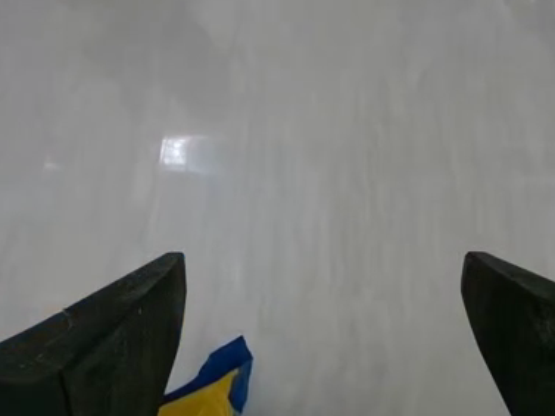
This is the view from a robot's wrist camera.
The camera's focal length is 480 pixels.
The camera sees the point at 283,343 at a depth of 0.147 meters.
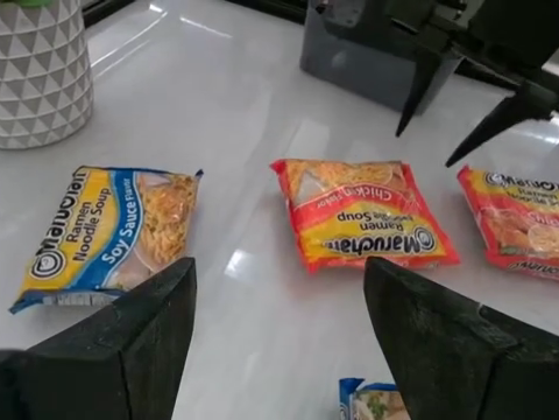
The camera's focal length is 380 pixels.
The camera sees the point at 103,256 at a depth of 0.243 meters.
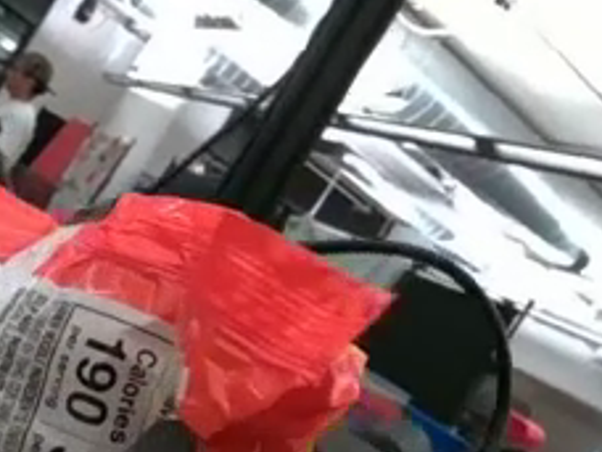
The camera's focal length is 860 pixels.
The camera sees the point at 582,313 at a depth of 3.737 meters.
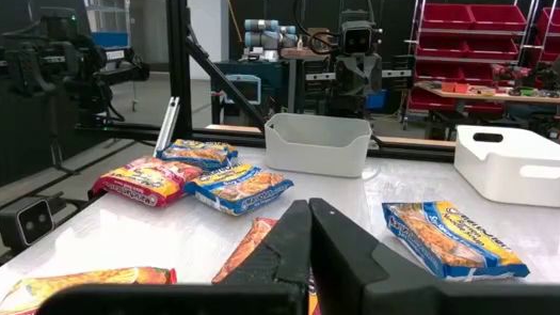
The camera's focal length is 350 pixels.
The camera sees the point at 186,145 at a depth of 0.655 meters.
